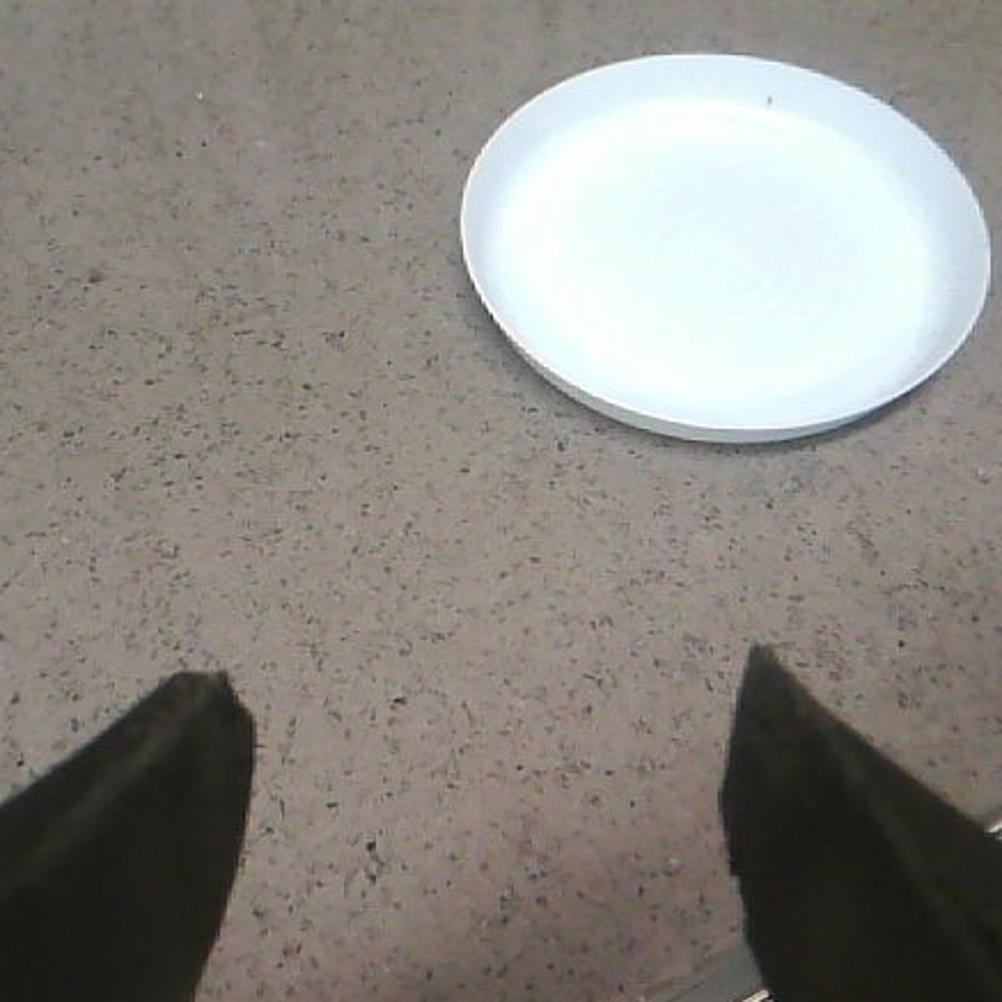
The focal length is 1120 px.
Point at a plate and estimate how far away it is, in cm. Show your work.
Pixel: (725, 246)
Endpoints: (464, 248), (989, 248)
Span in pixels = 989 - 464 = 525 px
Physical span ≈ 18.2 cm
Distance from the camera = focal length * physical span / span in pixels = 1120 * 18.2 / 525 = 38.8 cm
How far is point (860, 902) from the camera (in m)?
0.088
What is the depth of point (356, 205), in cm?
42.8
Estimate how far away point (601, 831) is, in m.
0.299
